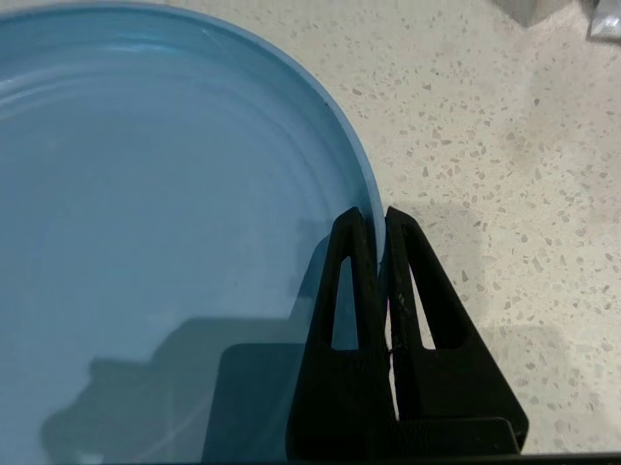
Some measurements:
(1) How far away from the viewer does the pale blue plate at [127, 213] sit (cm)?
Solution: About 16.7 cm.
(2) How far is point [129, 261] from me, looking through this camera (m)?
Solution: About 0.160 m.
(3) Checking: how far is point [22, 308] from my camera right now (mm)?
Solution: About 154 mm.
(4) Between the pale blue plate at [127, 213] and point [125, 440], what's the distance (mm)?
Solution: About 80 mm.
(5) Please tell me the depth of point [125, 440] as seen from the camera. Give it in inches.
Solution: About 5.3 in.
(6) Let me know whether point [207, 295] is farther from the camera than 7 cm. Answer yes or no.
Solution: Yes.
